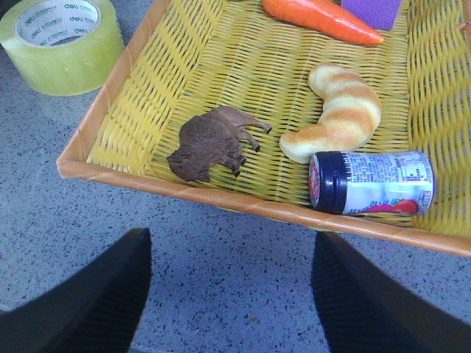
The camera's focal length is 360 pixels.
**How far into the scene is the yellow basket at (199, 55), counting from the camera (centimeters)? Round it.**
Its depth is about 37 centimeters.

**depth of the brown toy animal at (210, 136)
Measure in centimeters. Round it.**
Looks like 29 centimeters.

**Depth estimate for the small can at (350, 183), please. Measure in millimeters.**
It's roughly 255 millimeters from the lens.

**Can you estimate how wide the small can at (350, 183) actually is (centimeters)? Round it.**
About 4 centimeters.

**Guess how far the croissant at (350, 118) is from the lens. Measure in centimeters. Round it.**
I'd estimate 30 centimeters.

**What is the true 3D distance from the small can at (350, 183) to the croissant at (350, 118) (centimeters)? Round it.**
Best guess: 7 centimeters.

